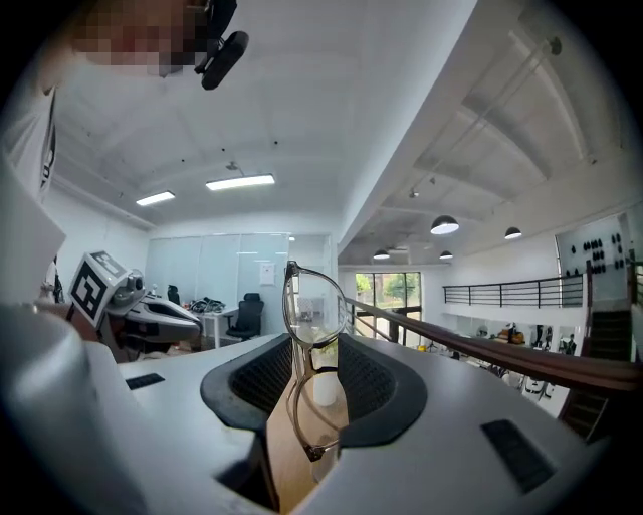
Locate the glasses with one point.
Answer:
(313, 313)

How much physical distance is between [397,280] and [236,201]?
701.3 cm

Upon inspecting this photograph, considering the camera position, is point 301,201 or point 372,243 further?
point 372,243

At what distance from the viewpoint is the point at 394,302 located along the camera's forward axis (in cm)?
651.2

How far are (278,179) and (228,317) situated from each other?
2.93m

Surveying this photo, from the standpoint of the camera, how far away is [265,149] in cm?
234.5

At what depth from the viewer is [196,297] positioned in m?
2.83

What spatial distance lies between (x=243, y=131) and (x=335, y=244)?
2754mm

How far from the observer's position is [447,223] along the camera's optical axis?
6.827 ft

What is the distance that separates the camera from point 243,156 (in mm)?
2427

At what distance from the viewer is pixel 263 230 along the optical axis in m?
3.21

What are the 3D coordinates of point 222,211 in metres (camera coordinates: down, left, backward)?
(-1.079, 2.394, -3.216)

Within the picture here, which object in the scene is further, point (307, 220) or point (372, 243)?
point (372, 243)

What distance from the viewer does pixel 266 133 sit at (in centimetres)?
203.6

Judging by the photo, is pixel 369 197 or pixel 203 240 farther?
pixel 203 240

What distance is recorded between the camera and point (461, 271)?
5.20 metres

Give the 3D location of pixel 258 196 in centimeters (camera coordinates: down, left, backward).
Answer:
(-140.7, 148.2, -329.4)

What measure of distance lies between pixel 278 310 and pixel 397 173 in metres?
3.05
